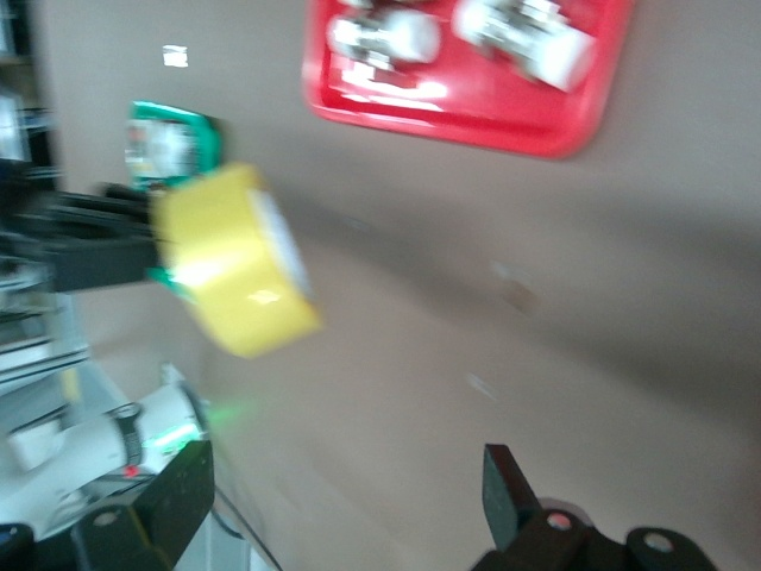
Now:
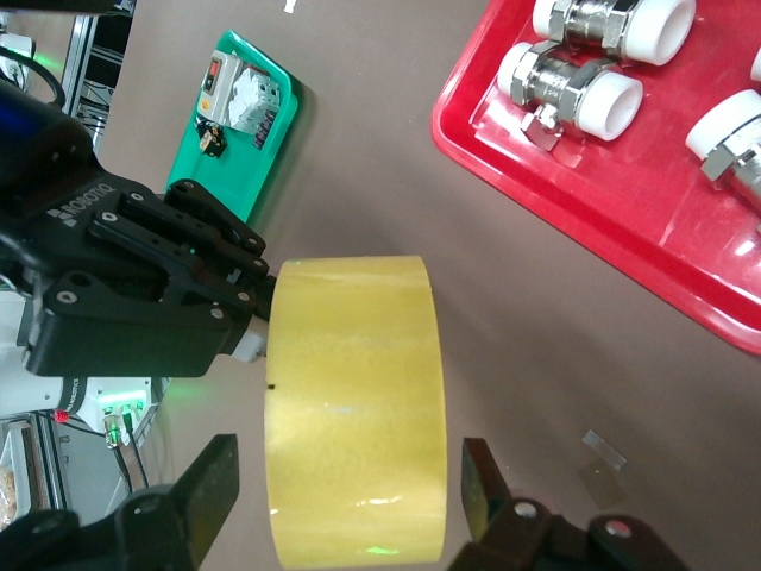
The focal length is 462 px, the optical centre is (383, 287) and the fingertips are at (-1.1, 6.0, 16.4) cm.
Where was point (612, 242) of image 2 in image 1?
[450, 126]
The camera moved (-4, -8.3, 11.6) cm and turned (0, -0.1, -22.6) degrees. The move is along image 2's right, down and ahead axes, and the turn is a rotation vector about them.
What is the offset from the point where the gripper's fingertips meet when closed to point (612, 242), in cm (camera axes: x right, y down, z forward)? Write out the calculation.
Same point in image 1: (450, 126)
Lens distortion: small
With the camera's turn undone = (450, 126) rotated by (0, 0.1, 22.6) degrees = (508, 164)
Disparity in x = 508 − 612 = -104 px
Pixels from centre = 508 − 383 = 125 px
Depth = (focal length × move right − pixels from centre × move ahead) ÷ disparity = (462 × (-4) − 125 × 11.6) ÷ (-104) = (-1848 − 1450) ÷ (-104) = -3298 ÷ (-104) = 31.7 cm
Right of the camera ≈ 15.9 cm
Down from the camera ≈ -3.1 cm
From the fingertips = (right, down, depth) − fingertips = (15.9, -3.1, 31.7) − (-1.1, 6.0, 16.4) = (17.0, -9.1, 15.3) cm
Between the fingers? no
